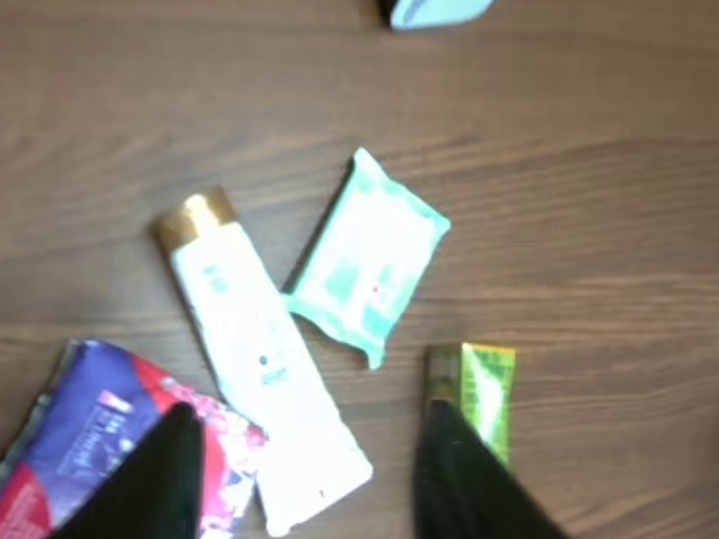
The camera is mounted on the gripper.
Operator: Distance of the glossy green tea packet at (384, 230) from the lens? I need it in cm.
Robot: 44.7 cm, roughly.
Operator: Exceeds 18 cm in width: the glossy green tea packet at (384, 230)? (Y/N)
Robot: N
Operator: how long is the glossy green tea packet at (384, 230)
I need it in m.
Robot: 0.120 m.
